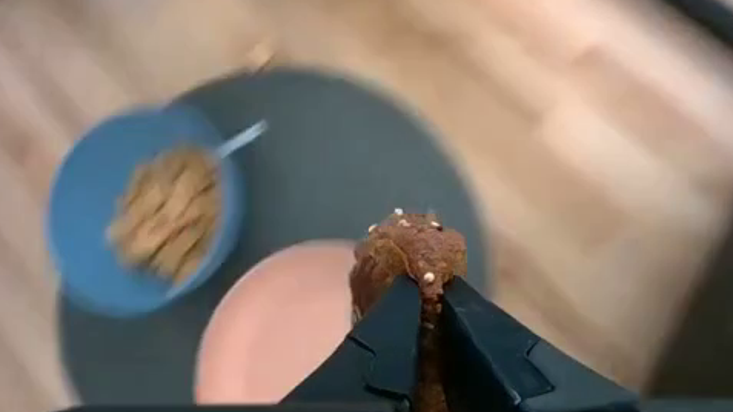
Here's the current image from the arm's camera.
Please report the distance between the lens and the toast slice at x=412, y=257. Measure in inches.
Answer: The camera is 4.3 in from the toast slice at x=412, y=257.
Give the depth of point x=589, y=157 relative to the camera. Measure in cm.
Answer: 36.5 cm or so.
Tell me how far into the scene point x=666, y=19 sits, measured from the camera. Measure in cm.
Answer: Estimated at 36.9 cm.
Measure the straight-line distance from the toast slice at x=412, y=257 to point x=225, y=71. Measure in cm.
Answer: 39.9 cm
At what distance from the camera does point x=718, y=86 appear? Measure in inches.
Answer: I'd say 13.8 in.
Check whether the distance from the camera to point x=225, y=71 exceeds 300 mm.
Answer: Yes.
